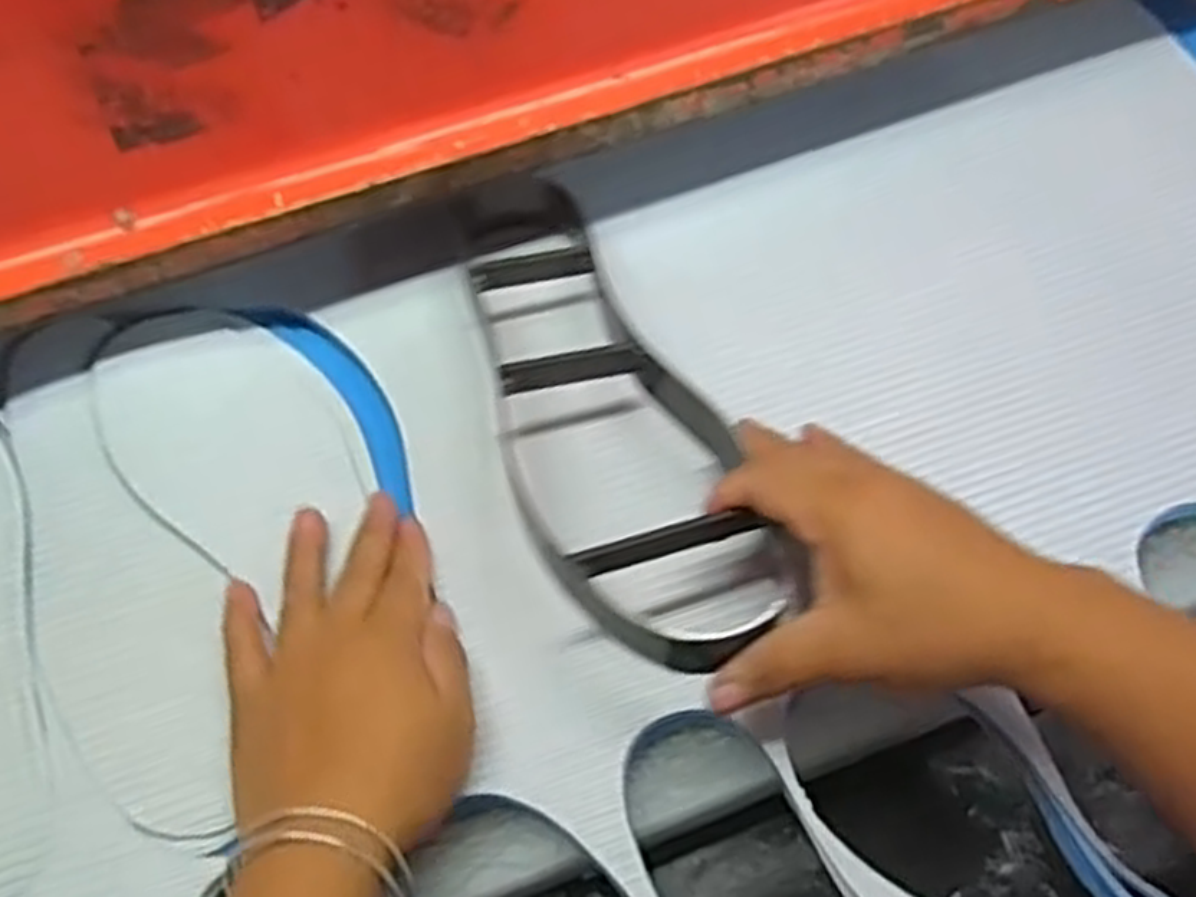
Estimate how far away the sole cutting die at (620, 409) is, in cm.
49.5
